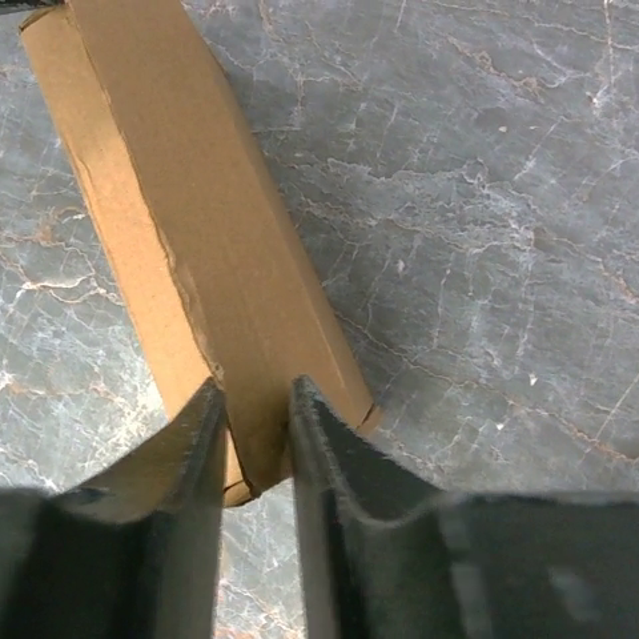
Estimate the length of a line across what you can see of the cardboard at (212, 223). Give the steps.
Real span: about 5.9 cm
Edges: (113, 269), (278, 194)
Span in pixels = sqrt((278 - 113)^2 + (269 - 194)^2) = 181 px
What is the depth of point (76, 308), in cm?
29.2
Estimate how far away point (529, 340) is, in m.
0.24
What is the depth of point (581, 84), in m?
0.24
